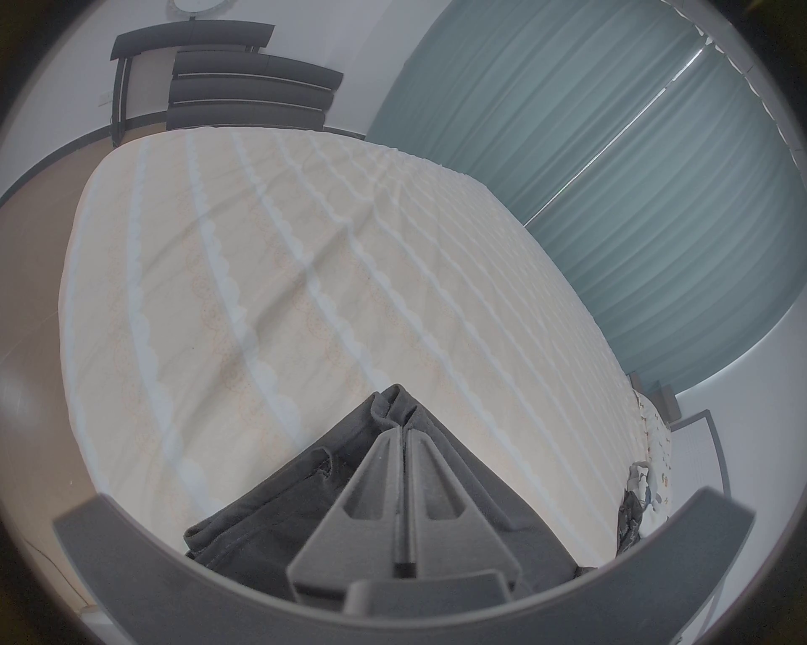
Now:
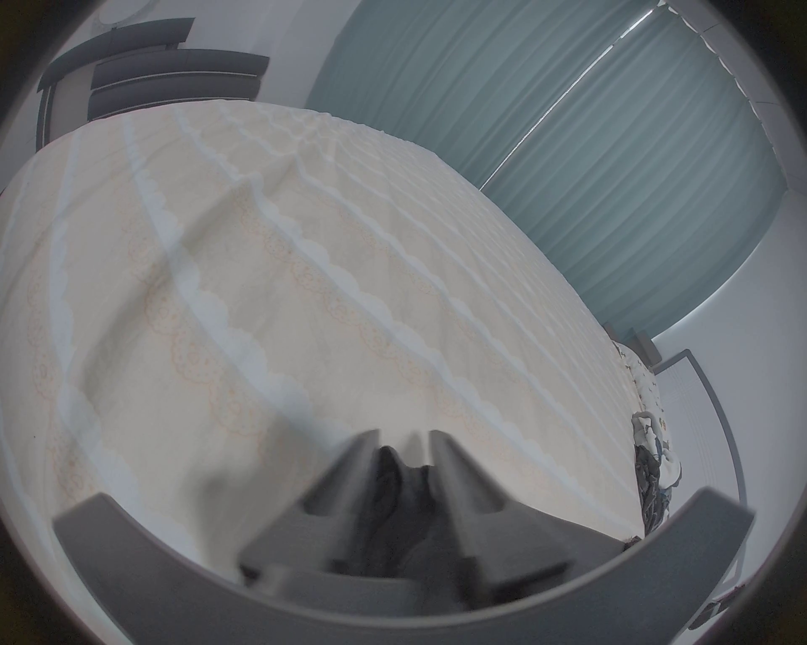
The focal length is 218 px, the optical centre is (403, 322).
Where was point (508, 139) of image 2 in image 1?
[558, 178]
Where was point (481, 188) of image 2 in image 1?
[526, 223]
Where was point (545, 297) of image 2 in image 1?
[559, 334]
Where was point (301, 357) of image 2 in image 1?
[371, 338]
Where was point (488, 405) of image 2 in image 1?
[473, 395]
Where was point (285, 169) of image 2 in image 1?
[366, 213]
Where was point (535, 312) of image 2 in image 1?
[541, 345]
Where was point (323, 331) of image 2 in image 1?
[383, 326]
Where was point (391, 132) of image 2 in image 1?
[450, 158]
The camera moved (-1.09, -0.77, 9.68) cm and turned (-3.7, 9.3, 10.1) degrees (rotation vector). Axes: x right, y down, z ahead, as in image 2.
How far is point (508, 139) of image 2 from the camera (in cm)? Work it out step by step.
In image 1: (558, 178)
Lens distortion: too large to triangulate
Depth by eye ~ 97.9 cm
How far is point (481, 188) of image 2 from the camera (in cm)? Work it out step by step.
In image 1: (526, 223)
Lens distortion: too large to triangulate
Depth by eye ~ 121.0 cm
